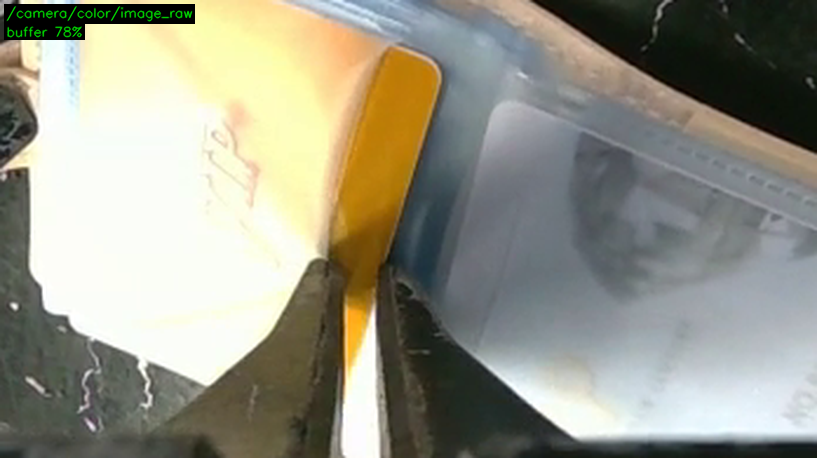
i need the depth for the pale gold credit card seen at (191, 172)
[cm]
14.4 centimetres
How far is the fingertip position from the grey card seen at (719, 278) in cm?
5.6 centimetres
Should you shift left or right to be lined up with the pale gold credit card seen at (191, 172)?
left
